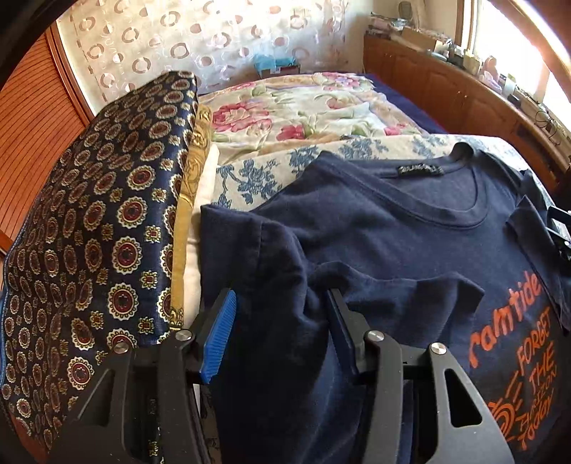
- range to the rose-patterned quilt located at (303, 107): 74.3 centimeters
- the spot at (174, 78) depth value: 12.8 centimeters
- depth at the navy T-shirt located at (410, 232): 13.5 centimeters
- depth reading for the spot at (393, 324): 10.9 centimeters
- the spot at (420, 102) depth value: 107.5 centimeters
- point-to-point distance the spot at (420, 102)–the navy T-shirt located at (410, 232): 159.2 centimeters
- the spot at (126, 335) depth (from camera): 6.8 centimeters
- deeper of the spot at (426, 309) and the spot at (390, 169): the spot at (390, 169)
